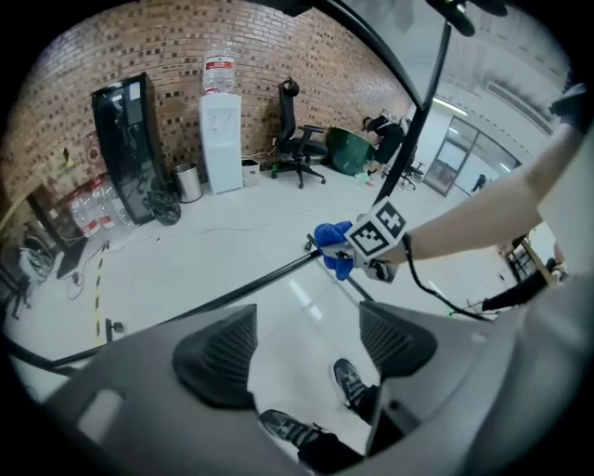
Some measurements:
pixel (x=227, y=266) observed depth: 70cm
pixel (x=217, y=293) observed depth: 59cm
pixel (x=300, y=130) observed depth: 158cm
pixel (x=342, y=266) observed depth: 34cm
pixel (x=270, y=206) observed depth: 113cm
